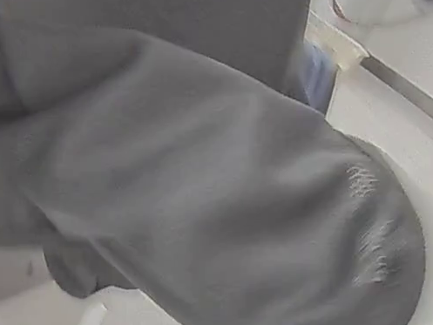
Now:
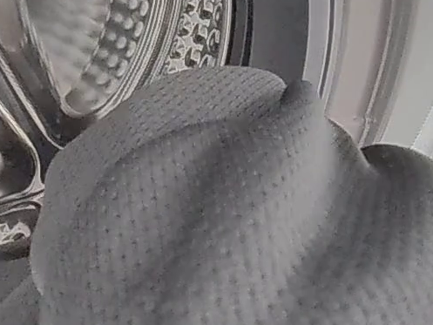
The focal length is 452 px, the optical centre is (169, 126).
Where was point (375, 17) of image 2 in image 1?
out of view
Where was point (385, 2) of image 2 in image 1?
out of view
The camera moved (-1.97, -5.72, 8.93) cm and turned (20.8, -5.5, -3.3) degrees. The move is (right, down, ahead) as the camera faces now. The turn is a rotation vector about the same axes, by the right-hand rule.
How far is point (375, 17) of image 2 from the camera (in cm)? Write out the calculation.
Match in image 1: out of view, so can't triangulate
Estimated depth ≈ 23.7 cm
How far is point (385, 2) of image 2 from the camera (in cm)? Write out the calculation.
Match in image 1: out of view, so can't triangulate
Estimated depth ≈ 23.4 cm
